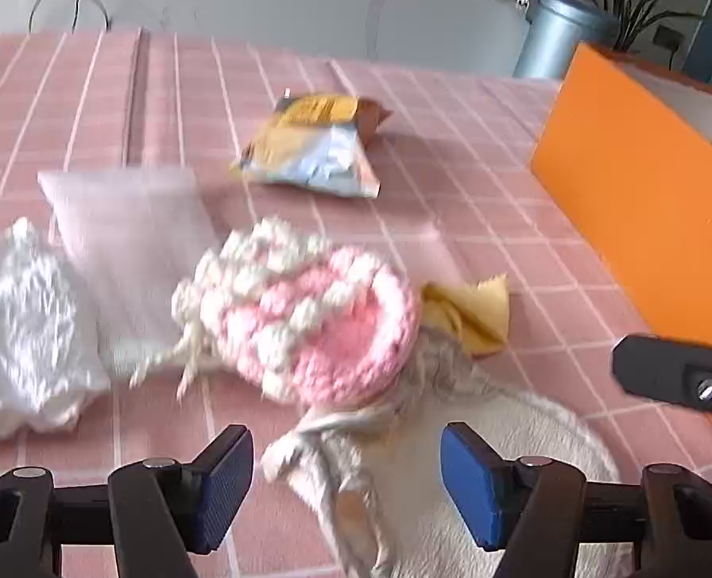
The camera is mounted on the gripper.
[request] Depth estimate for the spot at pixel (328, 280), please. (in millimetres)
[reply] Approximately 246 mm.
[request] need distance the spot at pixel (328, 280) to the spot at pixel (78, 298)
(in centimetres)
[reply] Somewhere around 10.6 cm.
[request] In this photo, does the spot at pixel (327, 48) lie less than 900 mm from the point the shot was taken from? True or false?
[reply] false
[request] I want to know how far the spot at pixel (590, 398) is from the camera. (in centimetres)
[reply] It's about 28.8 cm away.
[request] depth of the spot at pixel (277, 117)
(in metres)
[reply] Looks like 0.380 m.
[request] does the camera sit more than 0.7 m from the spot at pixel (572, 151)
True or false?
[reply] false
